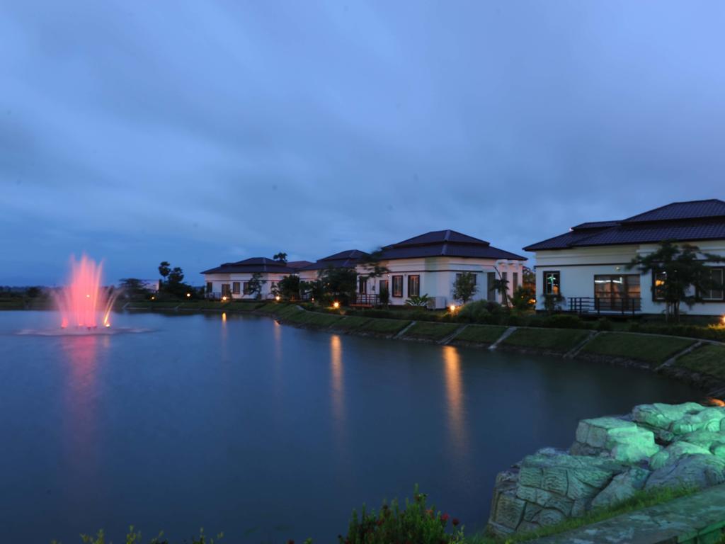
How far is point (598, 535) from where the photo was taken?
3846mm

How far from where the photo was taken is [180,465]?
29.8 feet

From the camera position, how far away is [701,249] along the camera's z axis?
24891 millimetres

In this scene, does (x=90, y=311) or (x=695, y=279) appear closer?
(x=695, y=279)

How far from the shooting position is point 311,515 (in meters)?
7.17

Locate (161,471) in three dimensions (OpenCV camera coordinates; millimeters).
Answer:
(-3184, 3150, 8773)

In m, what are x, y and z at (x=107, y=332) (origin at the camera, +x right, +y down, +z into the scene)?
(-15.61, 3.71, 34.03)

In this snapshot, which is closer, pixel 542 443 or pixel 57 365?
pixel 542 443

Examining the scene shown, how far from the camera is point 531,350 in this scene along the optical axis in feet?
78.1

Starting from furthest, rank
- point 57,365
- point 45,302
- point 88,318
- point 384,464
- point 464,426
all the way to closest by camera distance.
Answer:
point 45,302, point 88,318, point 57,365, point 464,426, point 384,464

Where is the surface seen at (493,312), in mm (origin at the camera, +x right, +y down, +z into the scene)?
(7090, 2171, 30125)

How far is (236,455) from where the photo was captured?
961 centimetres

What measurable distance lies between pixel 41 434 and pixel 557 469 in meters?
9.71

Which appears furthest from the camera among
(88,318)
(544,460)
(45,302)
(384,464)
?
(45,302)

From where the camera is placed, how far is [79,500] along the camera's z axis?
7605 mm

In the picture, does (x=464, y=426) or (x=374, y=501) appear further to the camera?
(x=464, y=426)

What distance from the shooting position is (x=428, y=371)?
1889cm

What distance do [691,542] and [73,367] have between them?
20177 mm

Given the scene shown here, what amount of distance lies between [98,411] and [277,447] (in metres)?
5.41

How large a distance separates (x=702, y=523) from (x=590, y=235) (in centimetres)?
2927

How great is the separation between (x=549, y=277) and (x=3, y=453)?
91.6 ft

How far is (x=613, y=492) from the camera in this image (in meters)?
5.78

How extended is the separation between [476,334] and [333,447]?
18.5 metres
